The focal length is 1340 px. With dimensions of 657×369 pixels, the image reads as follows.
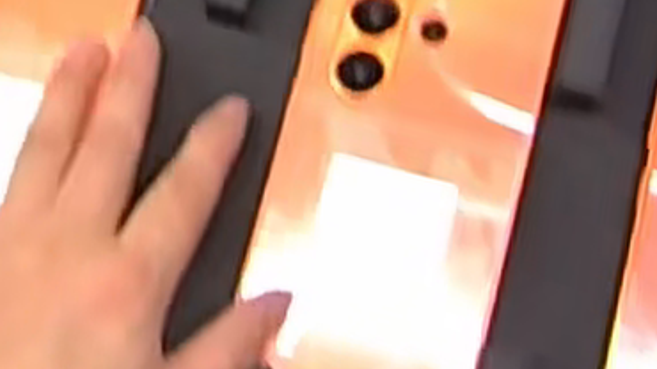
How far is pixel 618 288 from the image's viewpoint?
0.426m

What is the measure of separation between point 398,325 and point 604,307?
6.4cm

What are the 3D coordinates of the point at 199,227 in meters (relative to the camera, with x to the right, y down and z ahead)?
(-0.038, 0.013, 0.396)

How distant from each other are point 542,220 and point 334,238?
2.61 inches

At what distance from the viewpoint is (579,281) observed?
1.401ft

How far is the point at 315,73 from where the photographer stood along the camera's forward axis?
1.423ft

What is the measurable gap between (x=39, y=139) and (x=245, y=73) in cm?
7.2

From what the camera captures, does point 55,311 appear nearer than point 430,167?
Yes

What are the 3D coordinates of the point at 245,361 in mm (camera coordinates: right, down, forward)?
(-25, 53, 401)

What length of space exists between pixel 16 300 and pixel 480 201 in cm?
14.9

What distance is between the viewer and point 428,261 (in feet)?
1.399

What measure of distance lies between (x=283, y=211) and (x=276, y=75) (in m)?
0.045

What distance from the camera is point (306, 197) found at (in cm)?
42.6

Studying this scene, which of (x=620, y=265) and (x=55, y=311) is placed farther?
(x=620, y=265)

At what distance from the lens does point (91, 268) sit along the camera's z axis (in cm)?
38.0

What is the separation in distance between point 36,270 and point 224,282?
64mm

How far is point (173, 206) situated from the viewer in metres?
0.398

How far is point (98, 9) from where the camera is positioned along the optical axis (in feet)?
1.445

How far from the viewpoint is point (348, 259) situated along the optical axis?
0.425 m

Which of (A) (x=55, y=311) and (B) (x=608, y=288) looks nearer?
(A) (x=55, y=311)

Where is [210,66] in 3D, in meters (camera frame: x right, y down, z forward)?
(-0.039, -0.039, 0.437)
